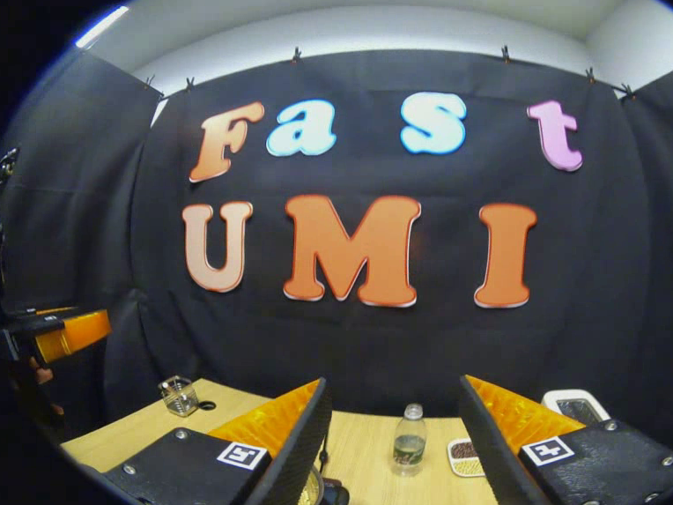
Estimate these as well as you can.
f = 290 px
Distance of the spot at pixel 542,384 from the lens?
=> I'd estimate 56.0 cm.
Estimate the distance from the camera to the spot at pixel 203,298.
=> 76.8 cm from the camera.
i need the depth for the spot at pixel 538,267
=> 56.6 cm from the camera.
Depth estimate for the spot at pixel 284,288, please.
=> That's 71.6 cm.
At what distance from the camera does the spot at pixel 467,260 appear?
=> Somewhere near 61.3 cm.
